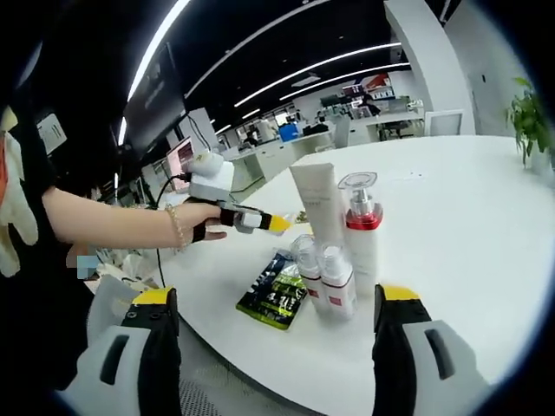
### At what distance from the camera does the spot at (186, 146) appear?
0.723 m

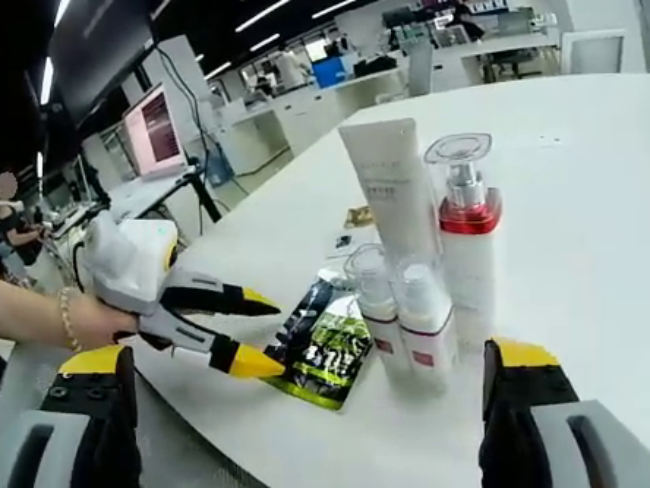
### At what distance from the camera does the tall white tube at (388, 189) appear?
0.198 m

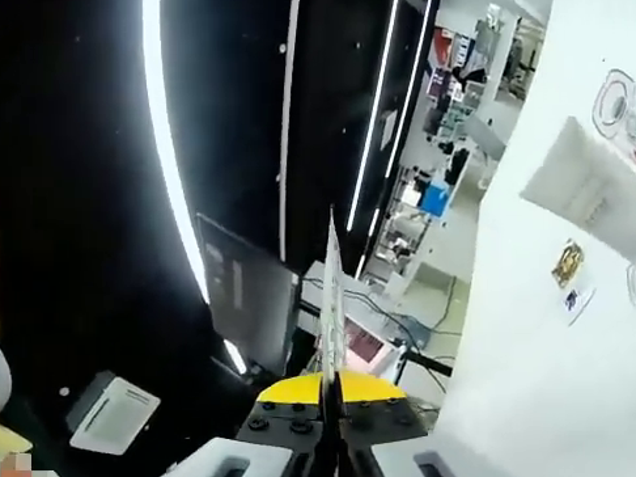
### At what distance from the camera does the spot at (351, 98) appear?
3.928 m

